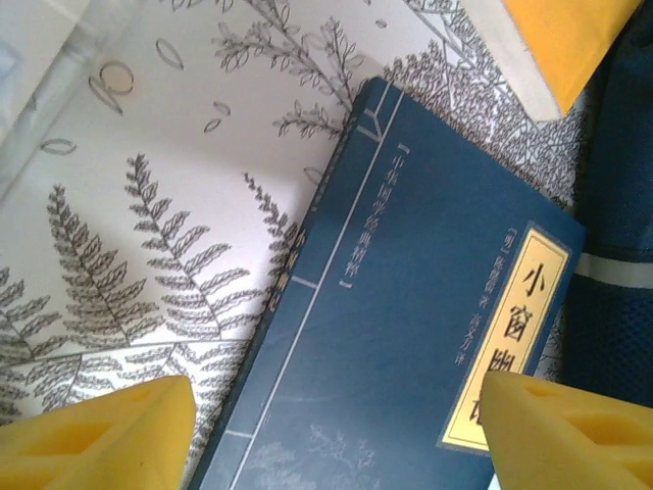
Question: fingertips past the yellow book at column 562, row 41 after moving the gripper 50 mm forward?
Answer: No.

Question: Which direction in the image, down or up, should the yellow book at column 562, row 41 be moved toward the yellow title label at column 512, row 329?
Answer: Down.

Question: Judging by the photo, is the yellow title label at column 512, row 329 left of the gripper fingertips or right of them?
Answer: Right.

